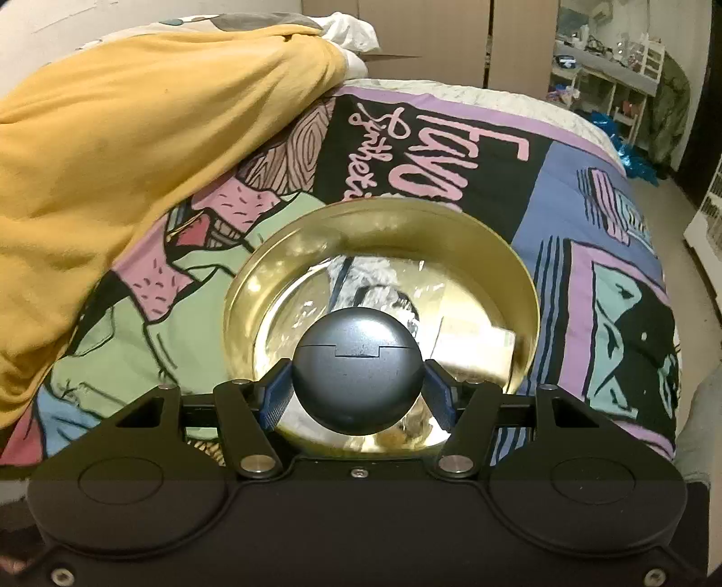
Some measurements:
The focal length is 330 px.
**Question:** depth of the yellow blanket at (135, 149) relative to the tin at (496, 253), how much more
(Unit: mm)
**Answer:** 82 millimeters.

**Question:** What distance is the point at (559, 224) from the camera at in mm?
**Answer:** 415 millimeters.

**Question:** Estimate depth: the dark grey round case at (356, 368). (Unit: mm)
**Answer:** 121 millimeters.

